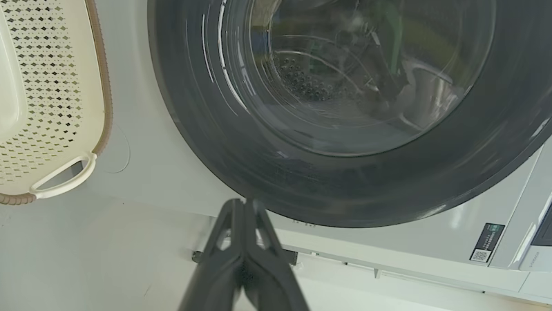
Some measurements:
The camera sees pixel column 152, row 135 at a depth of 0.492 m.
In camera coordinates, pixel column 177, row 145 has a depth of 0.504 m.
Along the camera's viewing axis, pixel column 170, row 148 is 0.504 m out.
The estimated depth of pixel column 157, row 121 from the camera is 0.484 m.
